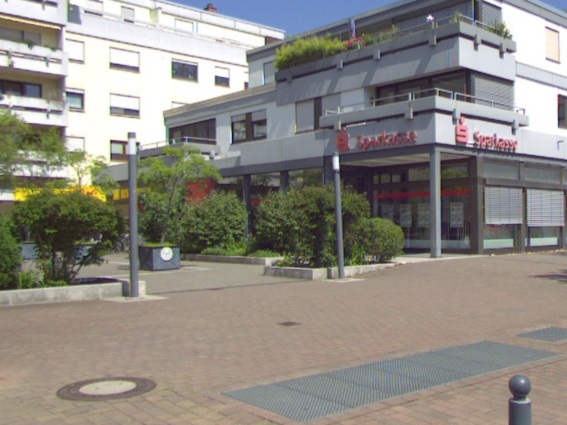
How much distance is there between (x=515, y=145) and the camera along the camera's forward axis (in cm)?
2293

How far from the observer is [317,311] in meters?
9.92

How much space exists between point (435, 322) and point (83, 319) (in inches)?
193

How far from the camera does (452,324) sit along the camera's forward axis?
28.6 feet

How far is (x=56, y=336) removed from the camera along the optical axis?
8228mm

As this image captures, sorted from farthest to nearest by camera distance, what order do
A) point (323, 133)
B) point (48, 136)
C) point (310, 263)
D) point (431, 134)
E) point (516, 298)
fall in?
point (48, 136) → point (323, 133) → point (431, 134) → point (310, 263) → point (516, 298)

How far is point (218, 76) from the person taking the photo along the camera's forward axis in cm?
4616

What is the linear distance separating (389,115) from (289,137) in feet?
16.6

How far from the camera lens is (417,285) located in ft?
45.1

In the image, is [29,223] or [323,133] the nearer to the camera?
[29,223]

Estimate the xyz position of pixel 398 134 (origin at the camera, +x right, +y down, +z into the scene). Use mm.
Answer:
(3751, -2435, 21357)

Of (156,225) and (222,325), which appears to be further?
(156,225)

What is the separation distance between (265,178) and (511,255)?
13319 mm

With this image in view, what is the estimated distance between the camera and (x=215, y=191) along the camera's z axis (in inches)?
1182

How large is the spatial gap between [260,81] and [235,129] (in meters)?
2.66

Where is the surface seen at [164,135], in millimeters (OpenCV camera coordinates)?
(-6377, -4064, 37233)

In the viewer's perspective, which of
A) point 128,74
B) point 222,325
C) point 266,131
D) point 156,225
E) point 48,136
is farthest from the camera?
point 128,74

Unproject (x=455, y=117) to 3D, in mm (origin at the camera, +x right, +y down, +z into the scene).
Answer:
(5509, -2904, 20831)

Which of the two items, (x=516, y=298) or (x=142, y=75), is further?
(x=142, y=75)

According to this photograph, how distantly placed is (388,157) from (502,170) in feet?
13.2

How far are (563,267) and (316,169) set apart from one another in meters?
11.8

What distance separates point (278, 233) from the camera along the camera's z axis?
77.2 feet

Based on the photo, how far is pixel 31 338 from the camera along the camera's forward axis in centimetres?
815
